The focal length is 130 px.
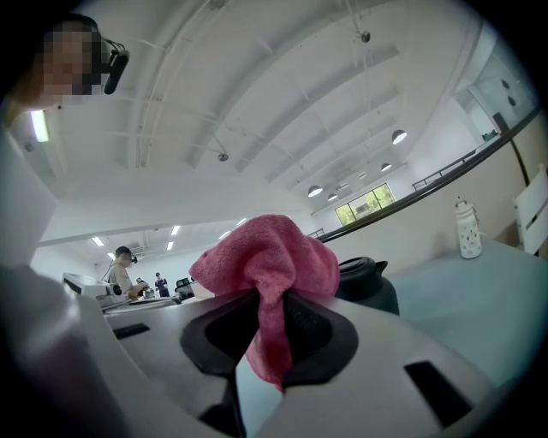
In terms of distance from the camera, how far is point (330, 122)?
309.9cm

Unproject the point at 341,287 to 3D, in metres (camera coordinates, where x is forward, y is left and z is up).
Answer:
(0.192, -0.116, -0.110)

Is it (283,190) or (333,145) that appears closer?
(333,145)

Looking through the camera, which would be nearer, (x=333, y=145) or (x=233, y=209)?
(x=233, y=209)

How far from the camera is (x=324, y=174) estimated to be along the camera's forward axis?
5336 mm

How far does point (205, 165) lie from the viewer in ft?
9.223

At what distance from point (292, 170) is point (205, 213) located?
3.420 m

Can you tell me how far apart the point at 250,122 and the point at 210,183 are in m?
1.733

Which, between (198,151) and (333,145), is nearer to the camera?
(198,151)

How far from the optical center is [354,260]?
238 millimetres

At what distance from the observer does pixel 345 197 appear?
18.194 ft

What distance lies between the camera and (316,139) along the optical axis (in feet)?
11.924

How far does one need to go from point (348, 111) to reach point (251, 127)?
2.931 meters

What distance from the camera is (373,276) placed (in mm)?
171

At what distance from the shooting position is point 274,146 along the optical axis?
3.429m

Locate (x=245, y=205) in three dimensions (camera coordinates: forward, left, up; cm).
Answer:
(368.2, 80.7, 49.6)

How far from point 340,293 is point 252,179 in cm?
432.0
